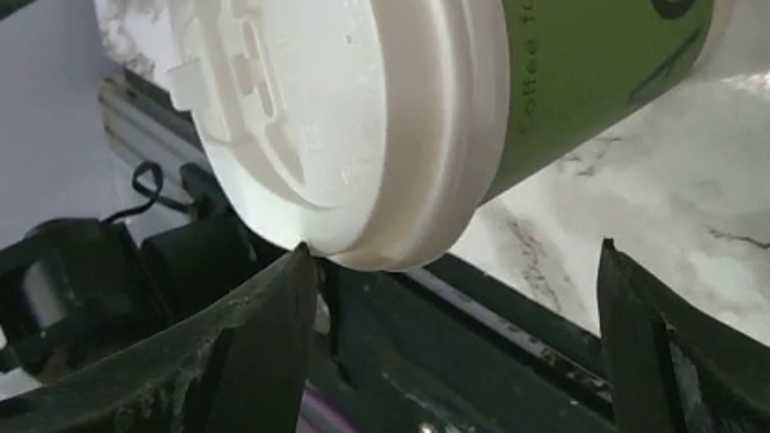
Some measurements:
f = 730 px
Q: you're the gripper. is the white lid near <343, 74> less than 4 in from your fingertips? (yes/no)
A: Yes.
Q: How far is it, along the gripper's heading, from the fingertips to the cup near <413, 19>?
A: 9 mm ahead.
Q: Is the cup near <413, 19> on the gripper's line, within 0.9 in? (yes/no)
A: No.
